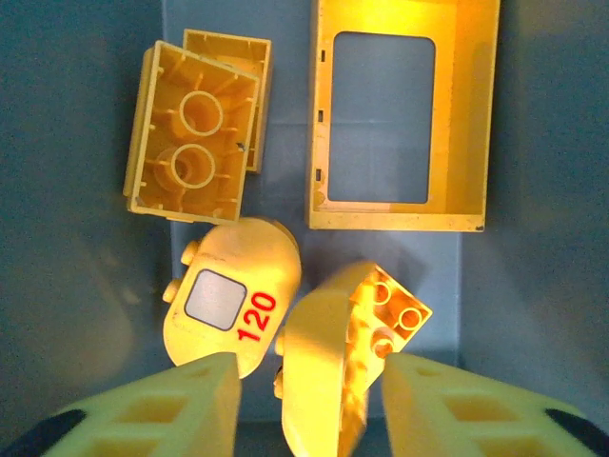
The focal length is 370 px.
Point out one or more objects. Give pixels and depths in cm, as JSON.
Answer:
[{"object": "small studded brick", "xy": [395, 318], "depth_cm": 14.8}, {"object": "upturned brick", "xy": [190, 157], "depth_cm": 11.5}]

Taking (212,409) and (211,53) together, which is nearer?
(212,409)

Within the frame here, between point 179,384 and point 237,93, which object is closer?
point 179,384

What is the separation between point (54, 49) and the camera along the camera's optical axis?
0.273 feet

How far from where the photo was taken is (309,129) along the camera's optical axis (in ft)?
0.504

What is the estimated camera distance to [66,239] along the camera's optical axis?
0.283 feet

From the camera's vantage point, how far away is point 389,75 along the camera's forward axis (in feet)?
0.530

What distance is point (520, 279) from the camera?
0.137 meters

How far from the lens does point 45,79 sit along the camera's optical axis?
0.080 m

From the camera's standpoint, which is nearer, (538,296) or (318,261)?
(538,296)

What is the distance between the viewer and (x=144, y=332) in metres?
0.128

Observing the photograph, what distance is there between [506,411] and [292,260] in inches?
3.22

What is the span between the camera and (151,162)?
112 mm

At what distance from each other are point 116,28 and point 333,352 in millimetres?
115

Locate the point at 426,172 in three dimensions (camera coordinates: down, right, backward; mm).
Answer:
(-27, 54, -166)

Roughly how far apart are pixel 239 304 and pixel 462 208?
3.74 inches

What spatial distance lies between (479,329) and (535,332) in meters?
0.036

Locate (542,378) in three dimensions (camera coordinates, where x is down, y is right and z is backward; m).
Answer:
(0.050, 0.081, -0.125)
